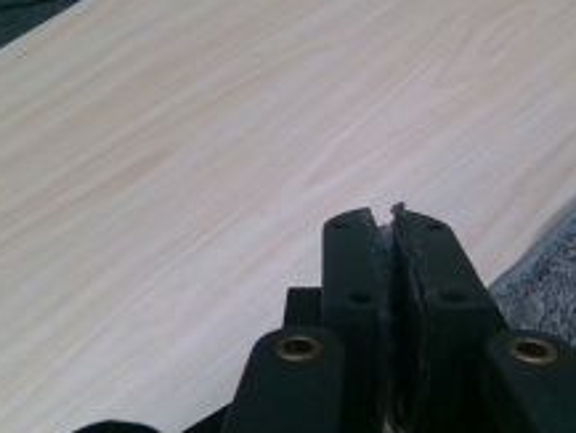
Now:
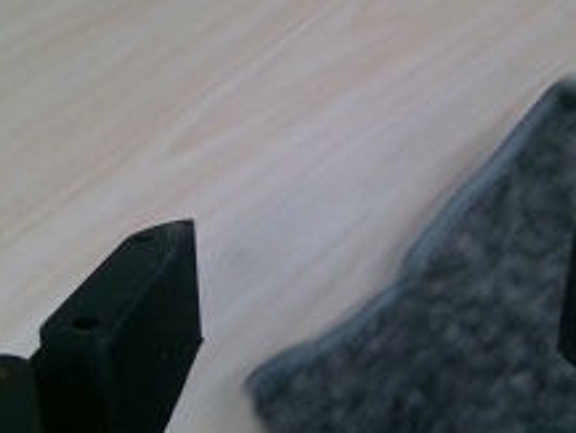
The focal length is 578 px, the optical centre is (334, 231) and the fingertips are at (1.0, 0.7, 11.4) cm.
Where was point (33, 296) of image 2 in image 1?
[215, 293]
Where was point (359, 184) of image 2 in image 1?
[454, 203]
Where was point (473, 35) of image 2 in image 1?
[531, 87]
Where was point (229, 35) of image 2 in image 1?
[342, 95]
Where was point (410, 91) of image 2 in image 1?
[486, 131]
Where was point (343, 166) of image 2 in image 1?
[441, 189]
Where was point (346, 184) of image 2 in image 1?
[444, 203]
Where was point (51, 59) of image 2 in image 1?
[208, 120]
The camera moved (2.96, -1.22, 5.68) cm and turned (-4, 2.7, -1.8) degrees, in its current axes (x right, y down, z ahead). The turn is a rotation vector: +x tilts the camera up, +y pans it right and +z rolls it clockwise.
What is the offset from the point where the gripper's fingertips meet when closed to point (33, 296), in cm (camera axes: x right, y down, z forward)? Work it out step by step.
In image 1: (215, 293)
Lens distortion: small
Without the rotation = (215, 293) rotated by (4, -2.7, 1.8) degrees = (186, 249)
Shift in x = 186 - 33 = 153 px
Pixels from centre = 186 - 334 = -148 px
Depth = (focal length * move right - pixels from centre * move ahead) / shift = (578 * 2.96 - (-148) * 5.68) / 153 = (1710.88 - (-840.64)) / 153 = 2551.52 / 153 = 16.7 cm
Right of the camera = (x - centre x) * depth / focal length = (33 - 334) * 16.7 / 578 = -8.7 cm
Down from the camera = (y - centre y) * depth / focal length = (296 - 231) * 16.7 / 578 = 1.9 cm
Offset = (right, down, depth) - fingertips = (-8.7, 1.9, 16.7) - (1.0, 0.7, 11.4) = (-9.7, 1.2, 5.3) cm
If I closed now, would that point be between the fingertips? no
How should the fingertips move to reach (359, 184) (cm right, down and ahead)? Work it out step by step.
In image 1: (454, 203)
Lens distortion: small
Without the rotation = (454, 203) rotated by (4, -2.7, 1.8) degrees = (428, 166)
Shift in x = 428 - 359 = 69 px
Pixels from centre = 428 - 334 = 94 px
Depth = (focal length * move right - pixels from centre * move ahead) / shift = (578 * 2.96 - 94 * 5.68) / 69 = (1710.88 - 533.92) / 69 = 1176.96 / 69 = 17.1 cm
Right of the camera = (x - centre x) * depth / focal length = (359 - 334) * 17.1 / 578 = 0.7 cm
Down from the camera = (y - centre y) * depth / focal length = (184 - 231) * 17.1 / 578 = -1.4 cm
Offset = (right, down, depth) - fingertips = (0.7, -1.4, 17.1) - (1.0, 0.7, 11.4) = (-0.3, -2.1, 5.7) cm
If I closed now, would that point be between the fingertips? no
